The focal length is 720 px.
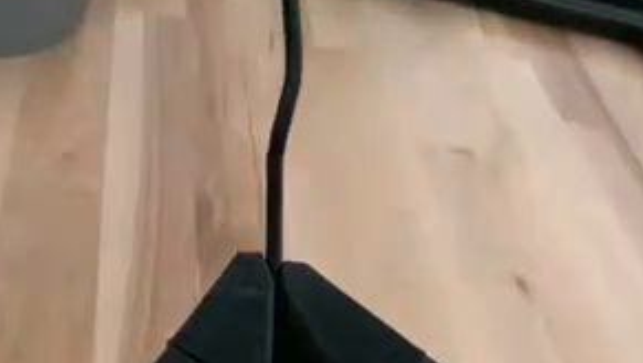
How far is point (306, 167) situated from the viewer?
381mm

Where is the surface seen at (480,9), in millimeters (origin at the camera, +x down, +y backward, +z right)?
(-134, -582, 121)

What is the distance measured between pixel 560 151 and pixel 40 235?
13.17 inches

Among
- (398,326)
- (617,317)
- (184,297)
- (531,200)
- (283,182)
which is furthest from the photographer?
(531,200)

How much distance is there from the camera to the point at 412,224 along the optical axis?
0.384 metres

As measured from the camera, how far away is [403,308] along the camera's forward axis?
1.123 feet

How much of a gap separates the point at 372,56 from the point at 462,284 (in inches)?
6.92

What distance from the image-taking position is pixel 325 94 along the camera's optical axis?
43.2 cm

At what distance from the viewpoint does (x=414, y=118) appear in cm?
44.8

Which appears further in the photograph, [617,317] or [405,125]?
[405,125]

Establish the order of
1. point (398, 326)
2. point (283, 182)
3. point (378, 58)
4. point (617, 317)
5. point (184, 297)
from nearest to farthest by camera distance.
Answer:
point (184, 297), point (398, 326), point (283, 182), point (617, 317), point (378, 58)

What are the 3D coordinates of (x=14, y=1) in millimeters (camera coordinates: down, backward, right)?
(-87, -326, -149)

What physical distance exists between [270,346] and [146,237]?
240 mm

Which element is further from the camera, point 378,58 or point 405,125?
point 378,58

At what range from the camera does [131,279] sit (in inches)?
11.47

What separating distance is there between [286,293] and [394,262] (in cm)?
27.1

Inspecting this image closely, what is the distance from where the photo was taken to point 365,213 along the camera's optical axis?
37.5 centimetres

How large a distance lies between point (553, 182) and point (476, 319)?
0.453 ft

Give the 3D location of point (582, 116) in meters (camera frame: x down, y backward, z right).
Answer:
(-0.045, -0.526, 0.176)

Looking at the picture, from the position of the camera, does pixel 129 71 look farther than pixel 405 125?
No

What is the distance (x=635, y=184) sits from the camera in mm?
491

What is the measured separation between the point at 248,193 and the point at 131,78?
93 millimetres

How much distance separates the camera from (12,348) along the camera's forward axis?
0.250 metres
